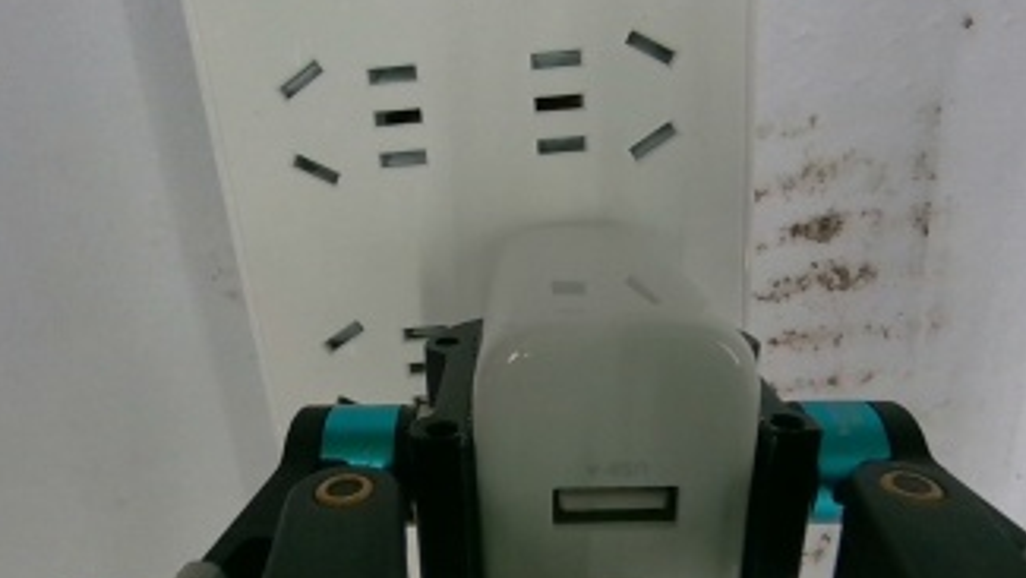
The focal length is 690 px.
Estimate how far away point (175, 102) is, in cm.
13.5
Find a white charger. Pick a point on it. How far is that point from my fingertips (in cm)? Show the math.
Where the fingertips would meet: pixel (567, 377), depth: about 11.2 cm
White charger: pixel (614, 383), depth: about 7.1 cm
Forward = object depth - fingertip depth = 7.1 - 11.2 = -4.1 cm
Right of the fingertips: about 0.2 cm
Down from the fingertips: about -0.2 cm
Straight-line distance = sqrt(forward^2 + right^2 + down^2) = sqrt((-4.1)^2 + 0.2^2 + (-0.2)^2) = 4.1 cm
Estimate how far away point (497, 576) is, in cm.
8.0
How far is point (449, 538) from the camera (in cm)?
8.0
